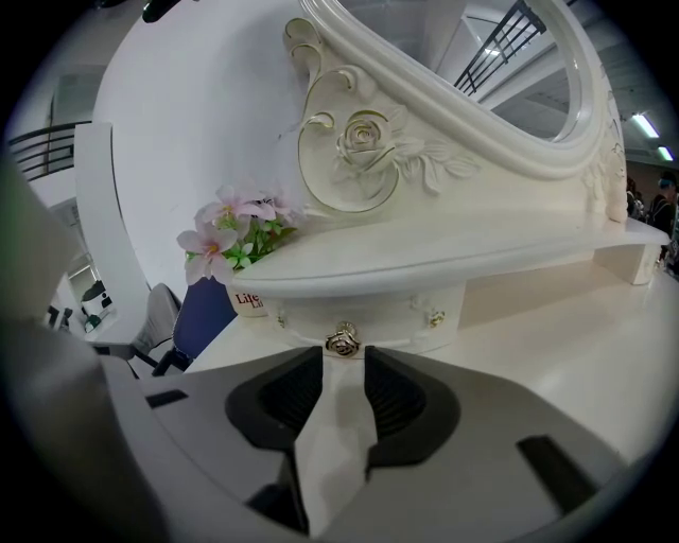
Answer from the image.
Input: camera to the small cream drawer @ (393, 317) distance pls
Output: 0.104 meters
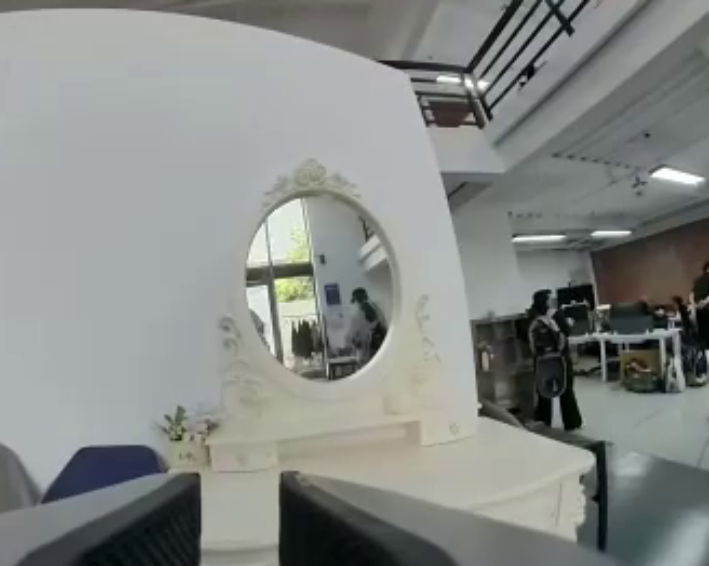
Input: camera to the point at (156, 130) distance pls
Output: 0.952 meters
